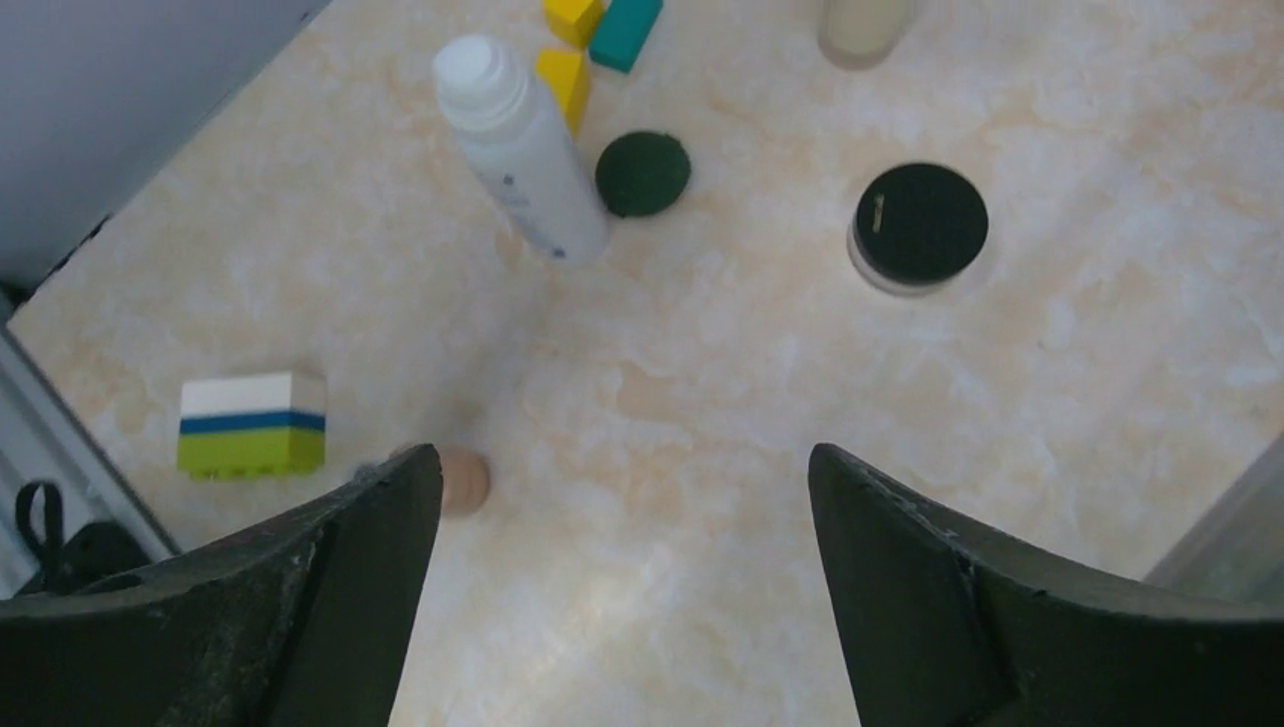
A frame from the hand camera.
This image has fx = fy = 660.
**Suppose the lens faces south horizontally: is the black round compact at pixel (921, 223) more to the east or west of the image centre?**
west

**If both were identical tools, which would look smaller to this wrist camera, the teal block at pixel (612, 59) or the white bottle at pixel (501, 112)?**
the teal block

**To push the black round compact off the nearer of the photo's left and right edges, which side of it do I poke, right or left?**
left

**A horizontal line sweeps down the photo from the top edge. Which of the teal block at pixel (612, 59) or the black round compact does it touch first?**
the teal block

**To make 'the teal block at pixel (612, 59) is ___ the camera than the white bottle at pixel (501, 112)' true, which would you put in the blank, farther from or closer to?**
farther from

